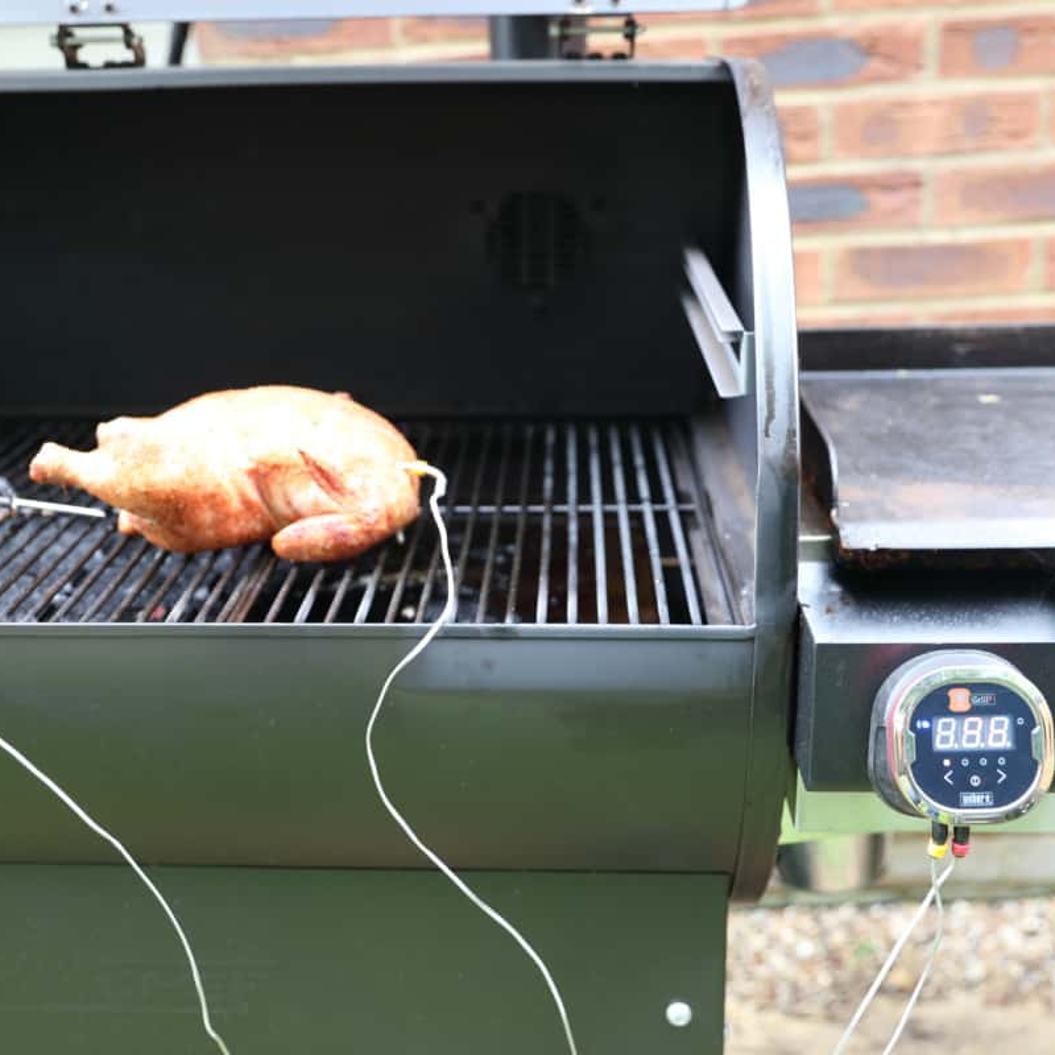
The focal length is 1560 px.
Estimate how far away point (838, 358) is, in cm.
112.1
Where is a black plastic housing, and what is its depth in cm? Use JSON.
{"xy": [952, 620], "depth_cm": 76.3}
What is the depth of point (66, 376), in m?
1.192
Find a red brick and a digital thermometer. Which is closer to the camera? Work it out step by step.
Red brick: at (935, 125), depth ≈ 149.2 cm
Digital thermometer: at (960, 739), depth ≈ 73.7 cm
Depths: 73.7 < 149.2
Answer: digital thermometer
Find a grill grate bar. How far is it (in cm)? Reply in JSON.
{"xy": [623, 525], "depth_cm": 96.0}
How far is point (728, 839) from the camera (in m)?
0.810
